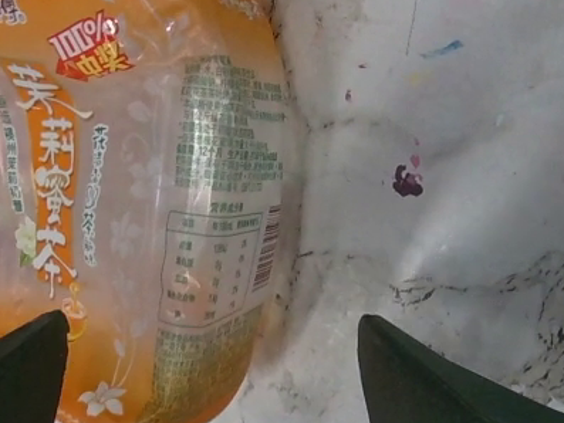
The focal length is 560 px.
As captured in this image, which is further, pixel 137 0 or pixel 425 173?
pixel 425 173

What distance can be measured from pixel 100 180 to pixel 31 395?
6.3 cm

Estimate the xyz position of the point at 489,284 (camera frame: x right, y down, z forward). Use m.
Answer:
(0.058, 0.021, 0.159)

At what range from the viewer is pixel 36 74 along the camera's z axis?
0.504ft

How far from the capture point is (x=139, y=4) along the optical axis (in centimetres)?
13.4

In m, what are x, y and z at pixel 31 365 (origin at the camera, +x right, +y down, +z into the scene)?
(-0.055, 0.034, 0.117)

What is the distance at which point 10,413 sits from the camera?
0.344 feet

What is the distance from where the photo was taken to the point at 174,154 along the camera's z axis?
0.465 feet

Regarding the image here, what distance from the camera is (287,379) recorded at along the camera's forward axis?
0.647ft

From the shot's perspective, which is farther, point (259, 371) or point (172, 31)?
point (259, 371)

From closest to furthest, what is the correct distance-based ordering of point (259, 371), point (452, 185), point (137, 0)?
1. point (137, 0)
2. point (452, 185)
3. point (259, 371)

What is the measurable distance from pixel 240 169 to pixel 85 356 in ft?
0.236

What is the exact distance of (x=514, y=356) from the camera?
160mm

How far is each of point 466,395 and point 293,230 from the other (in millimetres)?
100

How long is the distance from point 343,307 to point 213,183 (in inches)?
2.65

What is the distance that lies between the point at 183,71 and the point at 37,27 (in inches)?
1.66

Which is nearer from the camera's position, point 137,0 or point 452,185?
point 137,0

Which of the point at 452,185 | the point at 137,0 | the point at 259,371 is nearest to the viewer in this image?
the point at 137,0

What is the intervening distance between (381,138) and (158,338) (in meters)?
0.084

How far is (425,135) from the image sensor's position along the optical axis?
0.159 m

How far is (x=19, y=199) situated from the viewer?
17.6cm

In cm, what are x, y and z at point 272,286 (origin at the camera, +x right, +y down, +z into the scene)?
(-0.4, 2.6, 19.2)

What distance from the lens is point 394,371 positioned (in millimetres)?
116
